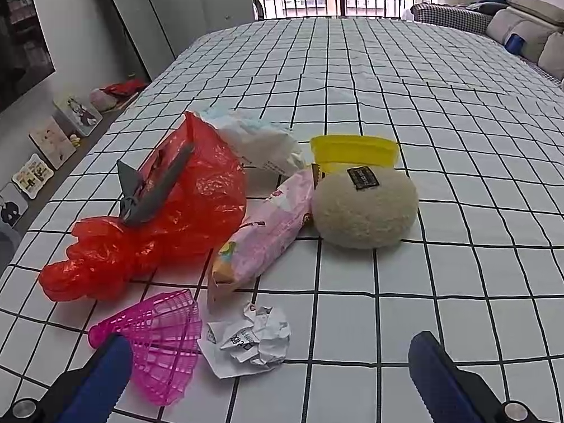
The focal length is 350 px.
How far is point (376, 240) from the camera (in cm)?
21.3
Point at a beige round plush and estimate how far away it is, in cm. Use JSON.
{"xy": [363, 208], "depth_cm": 20.9}
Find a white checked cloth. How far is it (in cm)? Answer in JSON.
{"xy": [437, 214], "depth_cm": 24.9}
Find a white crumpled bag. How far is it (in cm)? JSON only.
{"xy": [258, 135], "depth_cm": 24.8}
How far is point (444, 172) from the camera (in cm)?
28.8
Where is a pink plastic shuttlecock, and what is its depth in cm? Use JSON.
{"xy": [162, 342], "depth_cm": 20.0}
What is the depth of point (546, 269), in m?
0.197
